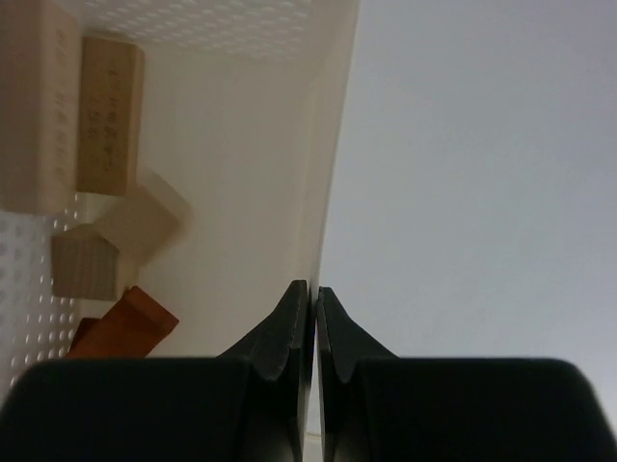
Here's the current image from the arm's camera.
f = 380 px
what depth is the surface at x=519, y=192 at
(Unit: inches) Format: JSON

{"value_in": 22.6}

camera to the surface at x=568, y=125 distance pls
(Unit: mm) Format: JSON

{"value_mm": 539}

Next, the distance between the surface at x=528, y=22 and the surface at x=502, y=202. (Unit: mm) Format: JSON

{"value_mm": 250}

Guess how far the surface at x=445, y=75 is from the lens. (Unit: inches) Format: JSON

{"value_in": 21.1}

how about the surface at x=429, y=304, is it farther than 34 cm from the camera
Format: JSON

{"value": true}

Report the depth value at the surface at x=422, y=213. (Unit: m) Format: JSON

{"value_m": 0.613}

